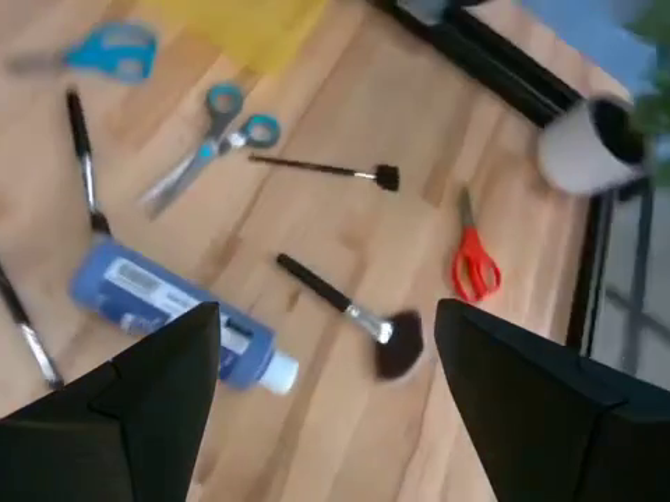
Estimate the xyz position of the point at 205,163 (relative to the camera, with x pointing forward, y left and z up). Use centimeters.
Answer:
(38.0, 11.1, 7.5)

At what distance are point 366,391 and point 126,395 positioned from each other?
0.34 metres

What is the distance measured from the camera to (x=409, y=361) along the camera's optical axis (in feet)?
1.29

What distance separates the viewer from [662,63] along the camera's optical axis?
413 millimetres

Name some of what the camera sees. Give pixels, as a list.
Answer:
- blue paint bottle [166, 314]

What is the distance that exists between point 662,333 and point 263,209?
2037 millimetres

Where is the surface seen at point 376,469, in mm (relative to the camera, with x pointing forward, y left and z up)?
(360, -32, -171)

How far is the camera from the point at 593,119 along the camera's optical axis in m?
0.51

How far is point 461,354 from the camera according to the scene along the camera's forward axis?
104mm

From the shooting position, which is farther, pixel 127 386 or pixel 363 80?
pixel 363 80

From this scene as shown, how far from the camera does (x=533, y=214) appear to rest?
0.53 m

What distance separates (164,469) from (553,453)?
0.06m

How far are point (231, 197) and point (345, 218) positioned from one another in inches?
4.23

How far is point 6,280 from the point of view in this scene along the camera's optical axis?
0.29m

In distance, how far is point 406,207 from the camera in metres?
0.46

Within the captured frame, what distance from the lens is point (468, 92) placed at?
556 mm

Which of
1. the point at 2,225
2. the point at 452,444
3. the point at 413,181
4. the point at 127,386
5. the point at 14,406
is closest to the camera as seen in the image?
the point at 127,386

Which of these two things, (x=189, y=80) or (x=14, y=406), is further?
(x=189, y=80)
